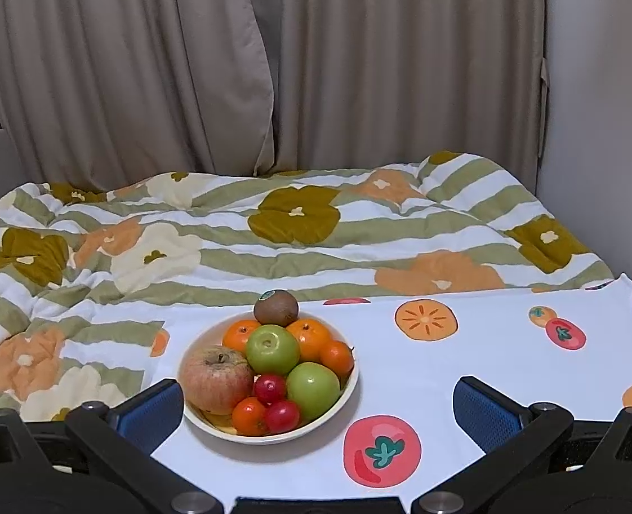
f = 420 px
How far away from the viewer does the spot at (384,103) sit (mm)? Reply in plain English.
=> The depth is 1441 mm.
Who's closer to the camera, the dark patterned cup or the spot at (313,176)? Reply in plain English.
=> This image doesn't seem to have a dark patterned cup in it.
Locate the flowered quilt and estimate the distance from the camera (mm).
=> (268,246), 1082 mm
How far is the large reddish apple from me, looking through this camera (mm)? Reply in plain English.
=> Depth: 377 mm.
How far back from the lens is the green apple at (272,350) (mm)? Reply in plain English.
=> Approximately 396 mm.
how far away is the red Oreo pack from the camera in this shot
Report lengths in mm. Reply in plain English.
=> There isn't a red Oreo pack in this view.
